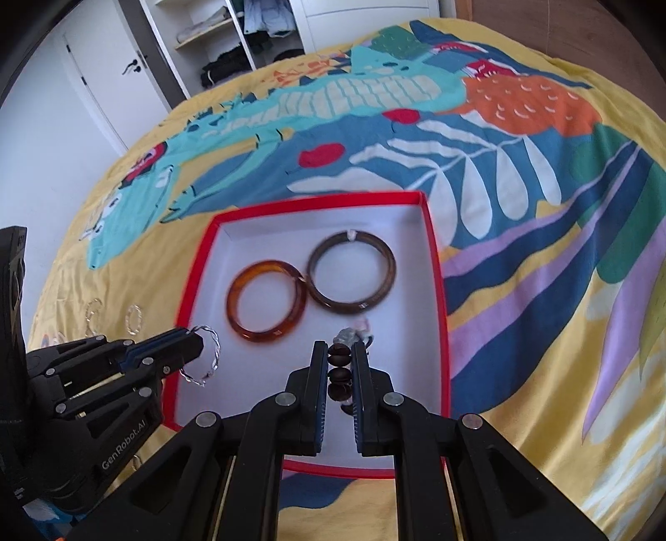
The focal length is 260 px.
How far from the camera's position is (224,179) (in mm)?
324

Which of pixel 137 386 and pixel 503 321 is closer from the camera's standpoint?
pixel 137 386

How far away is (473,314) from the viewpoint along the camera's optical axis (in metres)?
0.171

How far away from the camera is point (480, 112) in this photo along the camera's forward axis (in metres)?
0.278

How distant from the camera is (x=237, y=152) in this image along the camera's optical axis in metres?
0.355

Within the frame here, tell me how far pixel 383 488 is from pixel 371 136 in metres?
0.367

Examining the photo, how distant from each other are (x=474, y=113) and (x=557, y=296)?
11.92 inches

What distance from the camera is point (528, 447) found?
11.0cm

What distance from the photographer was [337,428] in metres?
0.160

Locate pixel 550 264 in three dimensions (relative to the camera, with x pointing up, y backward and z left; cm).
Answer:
(1.6, -16.1, -17.7)

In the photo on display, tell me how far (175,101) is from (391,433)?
6.584 feet

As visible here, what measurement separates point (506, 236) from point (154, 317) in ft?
1.231

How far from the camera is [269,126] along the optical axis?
1.214 feet

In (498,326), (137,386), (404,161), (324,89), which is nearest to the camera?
(137,386)

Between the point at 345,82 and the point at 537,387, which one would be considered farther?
the point at 345,82

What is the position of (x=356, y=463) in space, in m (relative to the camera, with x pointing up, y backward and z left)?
(-0.122, -0.144, -0.012)

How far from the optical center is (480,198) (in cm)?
21.4

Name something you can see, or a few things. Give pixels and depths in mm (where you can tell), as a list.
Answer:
- twisted silver bangle [216,358]
- amber bangle [233,308]
- dark brown bangle [387,275]
- red box [437,291]: 159 mm
